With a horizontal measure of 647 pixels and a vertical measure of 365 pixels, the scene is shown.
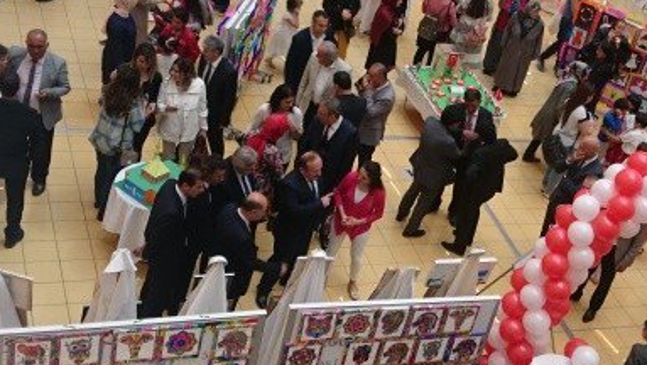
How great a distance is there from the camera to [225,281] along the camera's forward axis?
7.34m

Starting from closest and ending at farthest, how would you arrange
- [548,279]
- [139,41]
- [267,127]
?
[548,279]
[267,127]
[139,41]

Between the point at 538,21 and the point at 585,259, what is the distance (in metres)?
5.80

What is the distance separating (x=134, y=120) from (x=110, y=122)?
0.63ft

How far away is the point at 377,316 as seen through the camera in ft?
24.7

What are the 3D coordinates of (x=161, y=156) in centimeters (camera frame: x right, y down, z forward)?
(-143, -24, 994)

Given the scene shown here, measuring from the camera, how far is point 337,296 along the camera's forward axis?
9.52 meters

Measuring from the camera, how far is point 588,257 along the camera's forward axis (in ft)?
25.4

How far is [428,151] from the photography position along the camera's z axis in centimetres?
984

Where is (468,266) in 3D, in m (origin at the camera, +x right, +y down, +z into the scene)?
(1.07, 0.62, 7.95)

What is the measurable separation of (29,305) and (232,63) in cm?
405

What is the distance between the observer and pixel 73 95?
1128cm

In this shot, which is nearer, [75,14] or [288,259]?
[288,259]

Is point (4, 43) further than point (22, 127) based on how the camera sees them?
Yes

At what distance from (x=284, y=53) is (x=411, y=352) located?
545cm

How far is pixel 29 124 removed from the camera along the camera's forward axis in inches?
335

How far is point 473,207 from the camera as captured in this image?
10013 mm

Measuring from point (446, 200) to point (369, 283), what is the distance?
176 centimetres

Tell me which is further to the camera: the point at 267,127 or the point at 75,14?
the point at 75,14

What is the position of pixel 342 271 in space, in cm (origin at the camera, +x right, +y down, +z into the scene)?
(17, 80, 982)

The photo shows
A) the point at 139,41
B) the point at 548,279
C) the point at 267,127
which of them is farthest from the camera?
the point at 139,41

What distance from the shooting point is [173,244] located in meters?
7.80

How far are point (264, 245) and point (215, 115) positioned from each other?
1.30 metres
